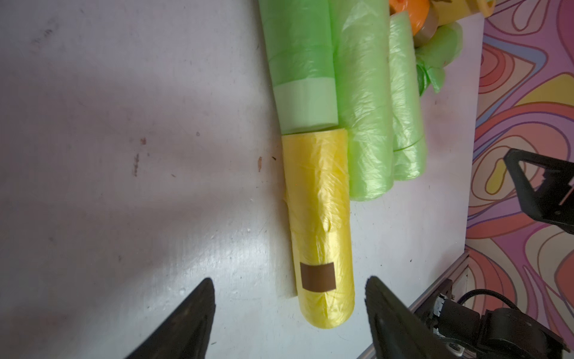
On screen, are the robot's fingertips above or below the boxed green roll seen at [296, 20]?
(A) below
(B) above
A
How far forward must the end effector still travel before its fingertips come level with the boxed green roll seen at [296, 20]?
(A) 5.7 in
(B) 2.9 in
B
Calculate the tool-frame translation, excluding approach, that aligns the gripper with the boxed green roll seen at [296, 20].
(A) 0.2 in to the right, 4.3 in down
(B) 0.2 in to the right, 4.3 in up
B
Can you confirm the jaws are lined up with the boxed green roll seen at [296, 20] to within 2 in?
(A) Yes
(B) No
B
